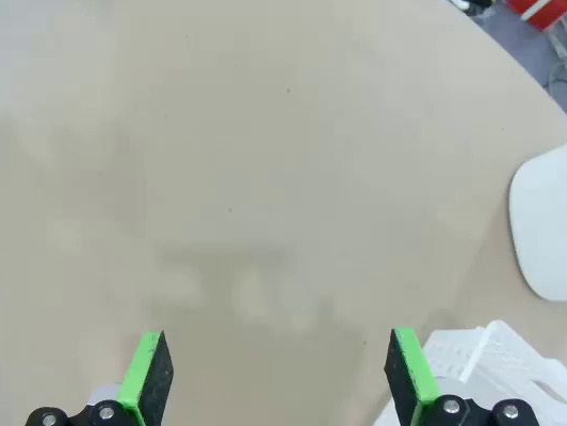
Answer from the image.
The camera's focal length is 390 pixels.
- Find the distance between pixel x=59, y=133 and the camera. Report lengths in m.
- I'd estimate 0.240 m.
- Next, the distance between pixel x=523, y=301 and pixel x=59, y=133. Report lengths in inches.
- Estimated: 15.4 in.
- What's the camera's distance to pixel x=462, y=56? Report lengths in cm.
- Somewhere near 31.4 cm.
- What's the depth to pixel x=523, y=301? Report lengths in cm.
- It's about 28.3 cm away.
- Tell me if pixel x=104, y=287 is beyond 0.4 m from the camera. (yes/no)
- no
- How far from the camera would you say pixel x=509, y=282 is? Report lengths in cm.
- Maybe 28.3 cm.
